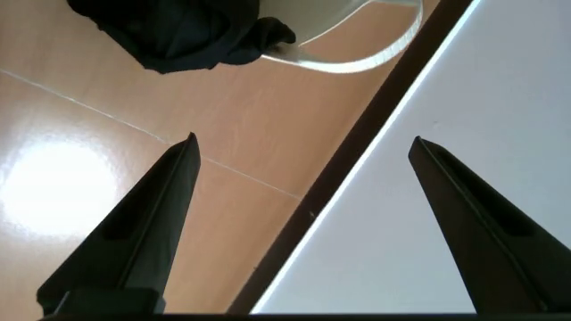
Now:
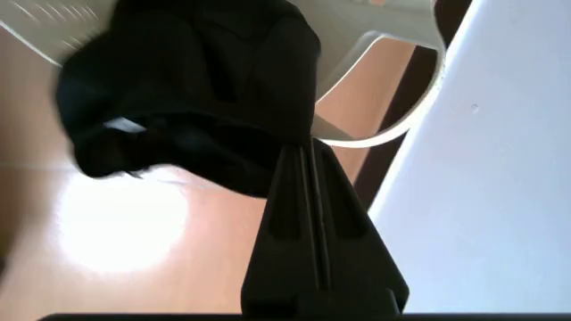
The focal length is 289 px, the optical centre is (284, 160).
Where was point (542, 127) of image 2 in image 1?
[494, 148]
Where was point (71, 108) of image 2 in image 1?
out of view
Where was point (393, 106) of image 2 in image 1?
[369, 114]
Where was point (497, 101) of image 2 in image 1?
[461, 121]
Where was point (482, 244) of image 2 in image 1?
[422, 248]
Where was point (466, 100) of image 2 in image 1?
[434, 117]
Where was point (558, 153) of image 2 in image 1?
[502, 172]
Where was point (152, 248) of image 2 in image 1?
[94, 186]
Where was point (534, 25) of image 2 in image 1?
[503, 62]
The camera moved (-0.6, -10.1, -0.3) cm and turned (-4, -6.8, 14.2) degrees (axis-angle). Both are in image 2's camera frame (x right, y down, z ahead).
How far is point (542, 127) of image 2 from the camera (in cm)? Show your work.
In image 1: (494, 148)
Lens distortion: small
With the camera's turn undone = (494, 148) rotated by (4, 6.8, -14.2) degrees = (541, 64)
Shift in y = 64 - 127 = -63 px
Pixels from centre = 64 - 160 = -96 px
Depth = (focal length * move down - pixels from centre * move ahead) / shift = (289 * (-10.1) - (-96) * (-0.3)) / (-63) = (-2918.9 - 28.8) / (-63) = -2947.7 / (-63) = 46.8 cm
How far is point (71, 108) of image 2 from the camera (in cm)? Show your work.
In image 1: out of view, so can't triangulate
Depth: about 22.2 cm
